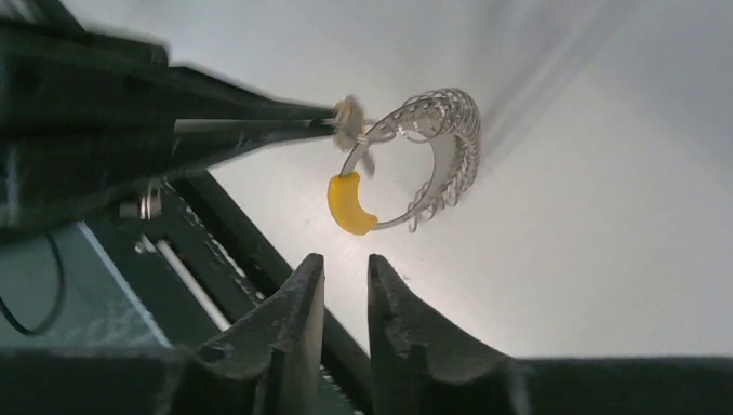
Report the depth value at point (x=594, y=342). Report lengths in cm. approx. 30.5 cm
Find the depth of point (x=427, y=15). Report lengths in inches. approx. 13.6 in
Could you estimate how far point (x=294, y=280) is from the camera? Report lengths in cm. approx. 11.7 cm
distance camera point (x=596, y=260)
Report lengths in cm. approx. 30.4 cm
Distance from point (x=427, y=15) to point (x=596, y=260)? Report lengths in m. approx. 0.208 m
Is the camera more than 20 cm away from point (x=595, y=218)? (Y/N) Y
